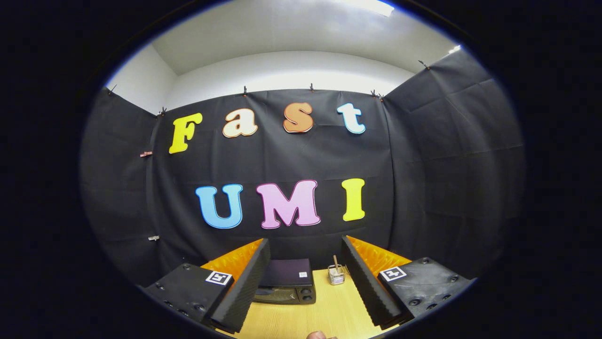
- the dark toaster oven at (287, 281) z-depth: 45.1 centimeters.
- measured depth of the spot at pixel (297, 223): 88.7 centimeters.
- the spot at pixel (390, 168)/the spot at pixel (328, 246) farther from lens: The spot at pixel (390, 168).
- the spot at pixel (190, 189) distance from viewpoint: 82.6 centimeters.
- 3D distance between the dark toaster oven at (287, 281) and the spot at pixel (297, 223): 45.6 centimeters.
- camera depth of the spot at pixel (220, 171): 87.3 centimeters.
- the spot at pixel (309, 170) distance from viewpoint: 94.8 centimeters.
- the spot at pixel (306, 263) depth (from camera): 59.2 centimeters.
